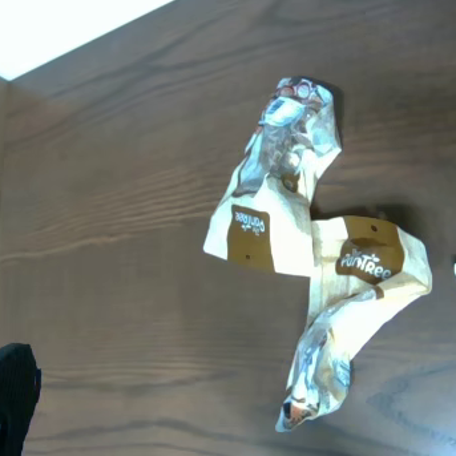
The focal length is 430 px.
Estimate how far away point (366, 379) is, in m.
0.41
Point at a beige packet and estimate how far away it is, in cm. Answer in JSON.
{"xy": [259, 225], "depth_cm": 44.8}
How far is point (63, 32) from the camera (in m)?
0.70
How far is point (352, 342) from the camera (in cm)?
39.6
